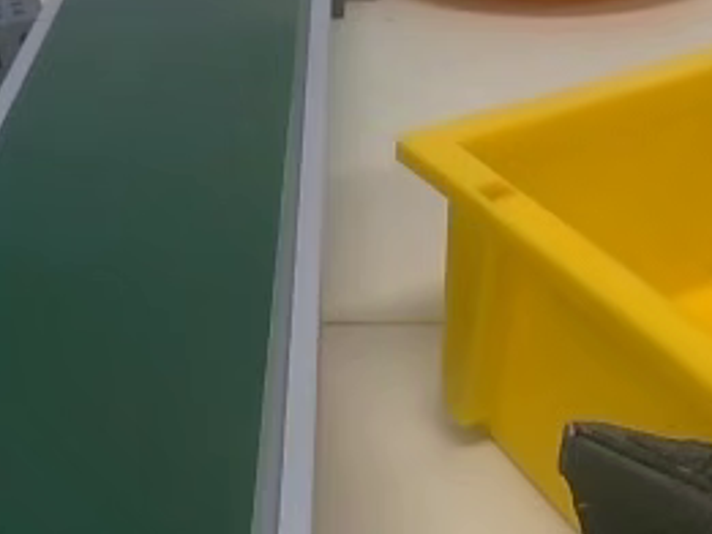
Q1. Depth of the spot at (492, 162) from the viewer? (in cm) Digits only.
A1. 27.5

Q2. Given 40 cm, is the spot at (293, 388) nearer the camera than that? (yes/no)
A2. Yes.

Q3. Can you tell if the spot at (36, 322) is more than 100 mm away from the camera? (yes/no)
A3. Yes.

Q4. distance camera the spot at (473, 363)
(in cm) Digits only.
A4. 27.2

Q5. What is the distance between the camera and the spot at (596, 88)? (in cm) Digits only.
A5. 29.1

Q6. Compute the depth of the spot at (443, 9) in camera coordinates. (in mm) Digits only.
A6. 528

